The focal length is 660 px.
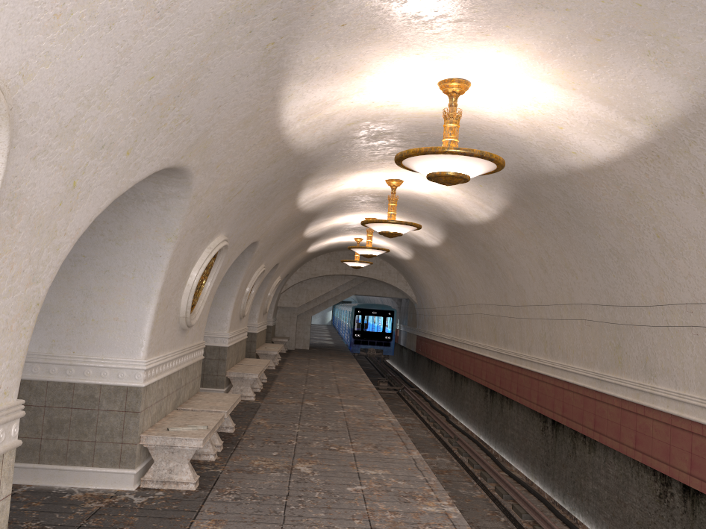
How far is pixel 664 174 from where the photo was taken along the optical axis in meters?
5.95

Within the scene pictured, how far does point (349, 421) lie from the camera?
35.8 ft

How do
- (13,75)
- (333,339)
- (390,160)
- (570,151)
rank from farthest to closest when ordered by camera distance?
(333,339) → (390,160) → (570,151) → (13,75)

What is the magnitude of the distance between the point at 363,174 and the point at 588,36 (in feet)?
18.8

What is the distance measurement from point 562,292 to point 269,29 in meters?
7.41

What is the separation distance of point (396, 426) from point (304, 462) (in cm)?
315

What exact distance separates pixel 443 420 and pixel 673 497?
36.1 ft

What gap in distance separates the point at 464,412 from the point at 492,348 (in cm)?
344

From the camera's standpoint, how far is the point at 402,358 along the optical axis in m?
30.5

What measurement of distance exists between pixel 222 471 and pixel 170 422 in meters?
0.78

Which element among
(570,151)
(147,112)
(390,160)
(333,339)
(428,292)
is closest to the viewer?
(147,112)

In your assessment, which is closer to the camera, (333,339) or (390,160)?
(390,160)

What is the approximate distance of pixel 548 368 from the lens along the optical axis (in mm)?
11107

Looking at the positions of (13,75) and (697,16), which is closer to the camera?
(13,75)

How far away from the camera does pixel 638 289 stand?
7.70 meters

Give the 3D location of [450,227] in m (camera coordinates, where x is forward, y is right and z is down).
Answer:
(13.41, 1.98, -0.76)

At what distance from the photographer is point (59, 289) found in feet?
21.0

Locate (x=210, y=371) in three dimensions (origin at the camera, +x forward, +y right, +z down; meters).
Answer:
(12.36, -2.64, 1.98)

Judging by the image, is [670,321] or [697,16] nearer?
[697,16]

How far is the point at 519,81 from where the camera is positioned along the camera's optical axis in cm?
581

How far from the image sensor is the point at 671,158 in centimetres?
569

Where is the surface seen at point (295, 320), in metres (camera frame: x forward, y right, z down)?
(26.60, -2.29, 2.24)

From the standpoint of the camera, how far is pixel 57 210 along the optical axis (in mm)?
3514
